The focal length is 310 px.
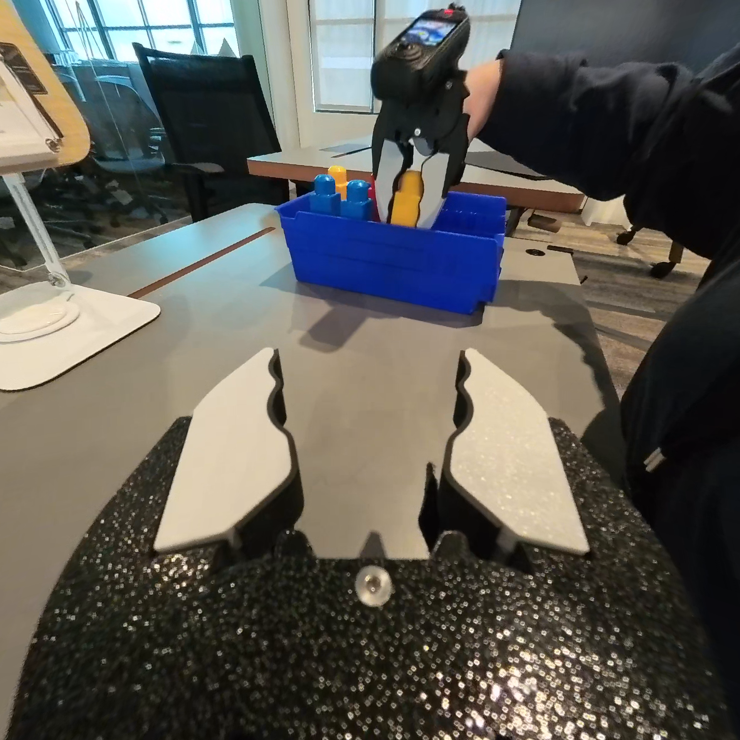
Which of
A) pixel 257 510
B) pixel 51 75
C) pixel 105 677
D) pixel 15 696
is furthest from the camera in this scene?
pixel 51 75

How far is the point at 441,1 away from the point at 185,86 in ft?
10.57

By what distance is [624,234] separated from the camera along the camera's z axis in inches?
105.14

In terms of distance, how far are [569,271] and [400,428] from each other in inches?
18.27

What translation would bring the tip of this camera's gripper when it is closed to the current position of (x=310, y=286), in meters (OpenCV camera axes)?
(-0.089, -0.114, 0.315)

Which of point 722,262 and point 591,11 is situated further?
point 591,11

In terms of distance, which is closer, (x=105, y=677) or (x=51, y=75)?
(x=105, y=677)

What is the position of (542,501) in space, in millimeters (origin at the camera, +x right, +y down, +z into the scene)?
(37, 28, 67)

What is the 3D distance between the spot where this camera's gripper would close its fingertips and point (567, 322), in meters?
0.37

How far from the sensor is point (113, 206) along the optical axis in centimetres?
277.8

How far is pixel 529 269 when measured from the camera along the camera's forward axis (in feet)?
1.74

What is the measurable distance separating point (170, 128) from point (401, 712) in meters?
1.59

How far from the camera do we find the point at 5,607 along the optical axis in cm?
16.7

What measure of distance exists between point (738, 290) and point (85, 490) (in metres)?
0.44

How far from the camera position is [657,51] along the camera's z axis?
1736mm

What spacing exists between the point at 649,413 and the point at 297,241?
0.41 metres

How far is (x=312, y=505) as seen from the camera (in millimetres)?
214

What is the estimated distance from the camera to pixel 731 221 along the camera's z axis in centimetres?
28.9

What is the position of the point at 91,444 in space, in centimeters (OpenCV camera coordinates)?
(-22.0, 5.9, 24.5)

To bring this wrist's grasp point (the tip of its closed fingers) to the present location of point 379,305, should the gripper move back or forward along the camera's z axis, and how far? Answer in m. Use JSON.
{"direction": "forward", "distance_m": 0.280}

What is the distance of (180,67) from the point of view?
3.650ft

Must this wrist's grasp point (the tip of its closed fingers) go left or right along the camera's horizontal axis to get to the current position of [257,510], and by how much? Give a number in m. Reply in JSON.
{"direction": "left", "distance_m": 0.024}

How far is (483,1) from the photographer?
277.0 cm

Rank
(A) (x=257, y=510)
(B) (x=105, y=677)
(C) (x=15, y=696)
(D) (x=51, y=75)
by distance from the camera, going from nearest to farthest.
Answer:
1. (B) (x=105, y=677)
2. (A) (x=257, y=510)
3. (C) (x=15, y=696)
4. (D) (x=51, y=75)

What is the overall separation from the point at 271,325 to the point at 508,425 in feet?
1.12

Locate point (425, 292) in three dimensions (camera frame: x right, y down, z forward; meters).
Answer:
(0.073, -0.102, 0.408)

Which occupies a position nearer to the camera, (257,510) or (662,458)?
(257,510)
